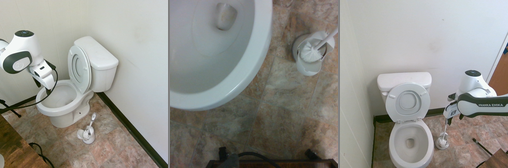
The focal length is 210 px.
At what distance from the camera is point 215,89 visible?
52.3 cm

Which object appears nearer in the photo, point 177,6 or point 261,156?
point 177,6

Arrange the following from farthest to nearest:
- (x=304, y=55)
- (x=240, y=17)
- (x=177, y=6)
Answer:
(x=304, y=55) → (x=240, y=17) → (x=177, y=6)

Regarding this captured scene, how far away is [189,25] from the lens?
68.2cm

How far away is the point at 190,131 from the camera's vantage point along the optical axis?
89.2cm

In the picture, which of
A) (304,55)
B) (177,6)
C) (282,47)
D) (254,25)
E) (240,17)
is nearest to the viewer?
(254,25)

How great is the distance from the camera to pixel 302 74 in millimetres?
885

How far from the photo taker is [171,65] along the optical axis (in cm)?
62.6

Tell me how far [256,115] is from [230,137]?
14.4 cm

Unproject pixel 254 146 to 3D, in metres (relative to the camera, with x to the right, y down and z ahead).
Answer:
(0.003, 0.258, 0.888)

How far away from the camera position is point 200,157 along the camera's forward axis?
893 millimetres

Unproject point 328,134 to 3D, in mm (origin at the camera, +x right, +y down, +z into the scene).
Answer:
(303, 206, 882)

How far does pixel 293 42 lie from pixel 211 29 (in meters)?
0.343

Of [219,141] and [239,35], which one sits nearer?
[239,35]

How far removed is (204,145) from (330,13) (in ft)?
2.479

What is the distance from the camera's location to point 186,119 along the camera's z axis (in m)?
0.892

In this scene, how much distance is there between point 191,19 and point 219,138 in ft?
1.603

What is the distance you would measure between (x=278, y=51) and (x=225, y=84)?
1.396ft

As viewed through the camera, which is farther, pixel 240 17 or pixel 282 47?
pixel 282 47

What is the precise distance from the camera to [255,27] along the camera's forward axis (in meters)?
0.518

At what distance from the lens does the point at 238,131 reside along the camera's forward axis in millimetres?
889

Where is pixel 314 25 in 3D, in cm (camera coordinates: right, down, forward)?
(24.8, -24.3, 88.4)

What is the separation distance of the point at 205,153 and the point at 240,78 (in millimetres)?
512
